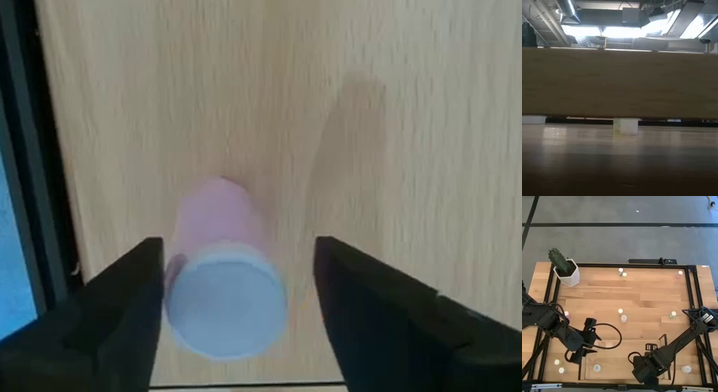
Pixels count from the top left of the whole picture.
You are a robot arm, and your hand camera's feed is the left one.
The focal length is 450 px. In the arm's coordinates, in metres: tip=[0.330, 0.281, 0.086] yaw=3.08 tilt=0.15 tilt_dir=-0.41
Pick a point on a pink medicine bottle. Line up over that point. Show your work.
Pink medicine bottle: at (222, 271)
Where the gripper would land: (249, 254)
Error right in the picture: about -0.005 m
Error up in the picture: about 0.004 m
Picture right, in the arm's axes = (cos(yaw), sin(yaw)) = (cos(3.08), sin(3.08)) = (-0.998, 0.062)
Picture up, in the arm's axes = (-sin(yaw), cos(yaw)) = (-0.062, -0.998)
Move = error right * picture right + error up * picture up = -0.005 * (-0.998, 0.062) + 0.004 * (-0.062, -0.998) = (0.005, -0.004) m
Goal = tip + move = (0.330, 0.281) + (0.005, -0.004) = (0.335, 0.277) m
Length of the move = sqrt(0.005^2 + (-0.004)^2) = 0.006 m
Lined up already (within 0.02 m)? 0.006 < 0.02, so yes
